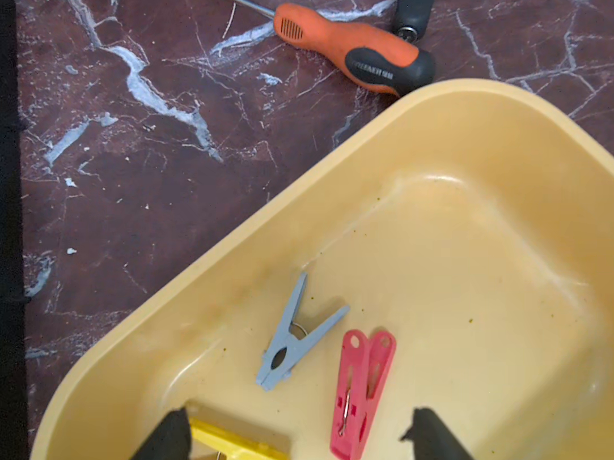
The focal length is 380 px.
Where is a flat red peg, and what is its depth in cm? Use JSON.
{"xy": [358, 395], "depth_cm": 17.8}
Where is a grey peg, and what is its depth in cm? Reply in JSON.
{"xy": [296, 331], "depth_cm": 19.6}
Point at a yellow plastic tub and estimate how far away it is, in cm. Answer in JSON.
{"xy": [498, 123], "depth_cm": 17.1}
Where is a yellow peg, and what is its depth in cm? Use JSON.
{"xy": [240, 456], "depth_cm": 17.5}
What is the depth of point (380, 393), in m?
0.183
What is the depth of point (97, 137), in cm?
24.2
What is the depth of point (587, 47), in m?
0.237
